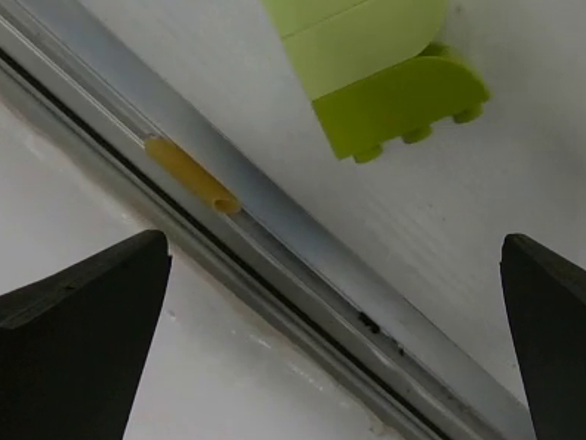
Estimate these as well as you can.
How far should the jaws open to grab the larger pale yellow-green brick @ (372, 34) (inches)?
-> 0.7 in
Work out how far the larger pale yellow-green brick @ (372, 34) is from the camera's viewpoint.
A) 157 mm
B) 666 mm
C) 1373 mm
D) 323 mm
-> A
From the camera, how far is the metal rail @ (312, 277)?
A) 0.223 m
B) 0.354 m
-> A
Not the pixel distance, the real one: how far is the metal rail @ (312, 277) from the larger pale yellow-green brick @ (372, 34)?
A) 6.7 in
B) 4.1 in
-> B
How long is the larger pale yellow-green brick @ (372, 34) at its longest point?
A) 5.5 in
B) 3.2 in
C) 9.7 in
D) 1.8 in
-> D
